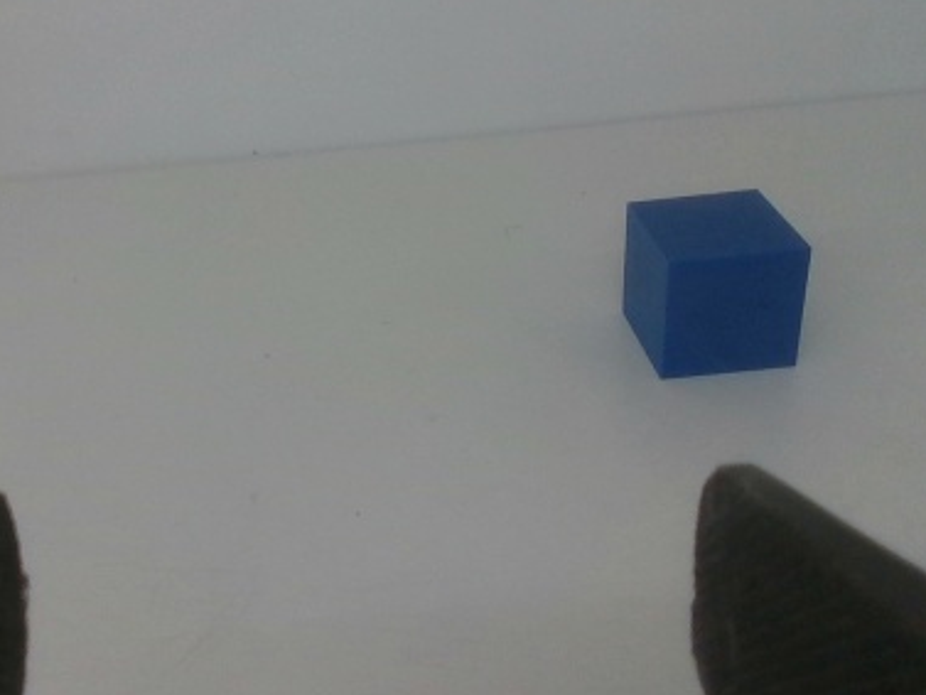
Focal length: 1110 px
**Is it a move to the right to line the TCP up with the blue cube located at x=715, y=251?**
Yes

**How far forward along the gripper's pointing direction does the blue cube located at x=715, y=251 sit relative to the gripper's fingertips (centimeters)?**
25.6cm

